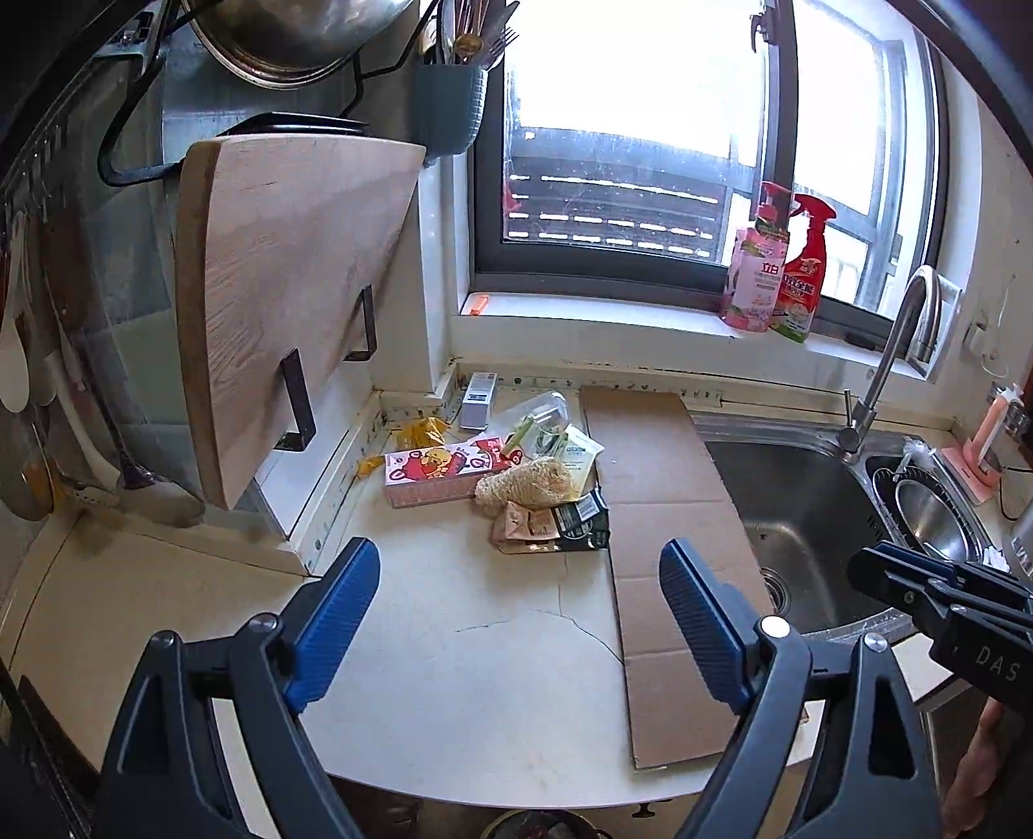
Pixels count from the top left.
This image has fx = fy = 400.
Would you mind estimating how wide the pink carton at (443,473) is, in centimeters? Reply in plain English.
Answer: To fit around the pink carton at (443,473), the fingers should spread 6.0 centimeters.
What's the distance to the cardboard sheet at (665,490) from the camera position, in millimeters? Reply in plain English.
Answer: From the viewpoint of this photo, the cardboard sheet at (665,490) is 434 millimeters away.
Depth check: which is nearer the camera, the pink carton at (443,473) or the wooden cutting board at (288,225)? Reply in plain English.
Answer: For the pink carton at (443,473) versus the wooden cutting board at (288,225), closer to the camera is the wooden cutting board.
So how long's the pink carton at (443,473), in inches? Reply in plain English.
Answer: Taking its longest dimension, the pink carton at (443,473) measures about 5.6 inches.
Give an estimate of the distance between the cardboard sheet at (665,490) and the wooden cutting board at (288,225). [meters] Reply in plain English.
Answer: Between the cardboard sheet at (665,490) and the wooden cutting board at (288,225), the distance is 0.435 meters.
